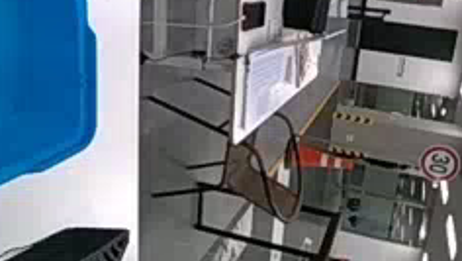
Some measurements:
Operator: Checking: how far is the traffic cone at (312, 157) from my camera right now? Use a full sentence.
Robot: In camera coordinates, the traffic cone at (312, 157) has a depth of 490.5cm.
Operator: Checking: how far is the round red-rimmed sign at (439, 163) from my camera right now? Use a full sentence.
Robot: In camera coordinates, the round red-rimmed sign at (439, 163) has a depth of 493.0cm.
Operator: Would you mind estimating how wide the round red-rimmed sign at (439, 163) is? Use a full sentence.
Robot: Measured across, the round red-rimmed sign at (439, 163) comes to 48.5cm.
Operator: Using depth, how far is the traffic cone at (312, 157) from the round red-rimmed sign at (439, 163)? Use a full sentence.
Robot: The estimated distance from the round red-rimmed sign at (439, 163) to the traffic cone at (312, 157) is 148.7cm.
